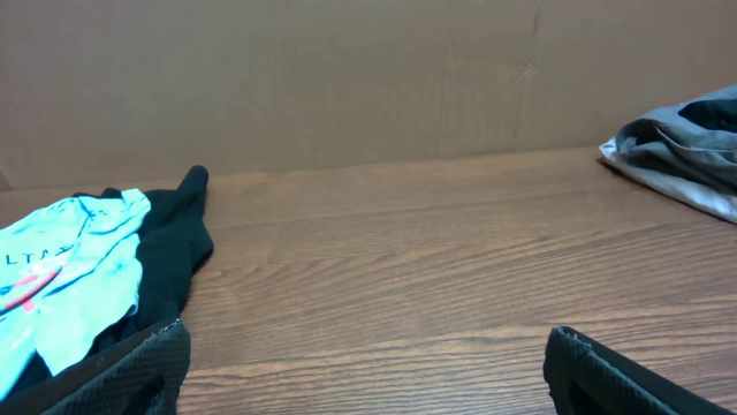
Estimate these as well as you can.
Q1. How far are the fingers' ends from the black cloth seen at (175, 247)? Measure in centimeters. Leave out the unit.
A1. 33.5

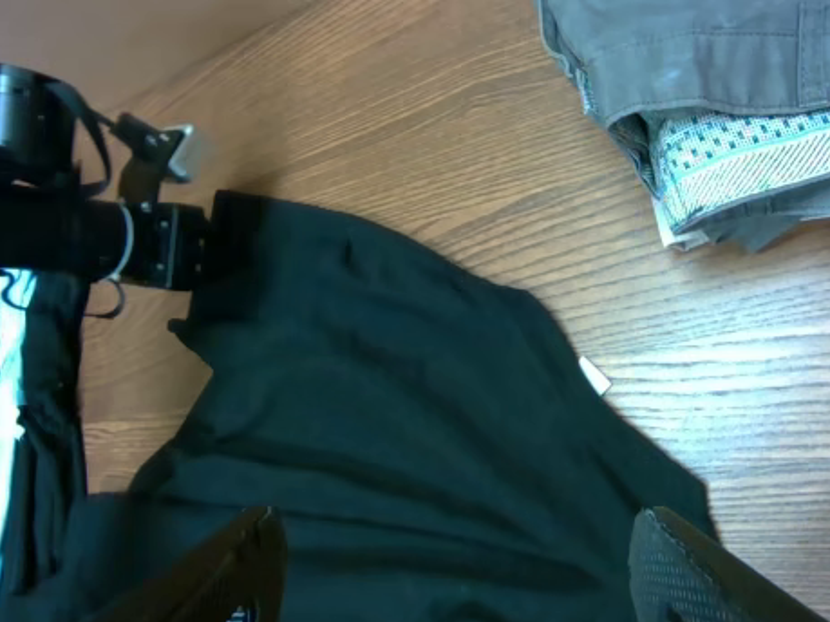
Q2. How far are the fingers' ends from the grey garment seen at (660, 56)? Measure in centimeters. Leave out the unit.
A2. 24.2

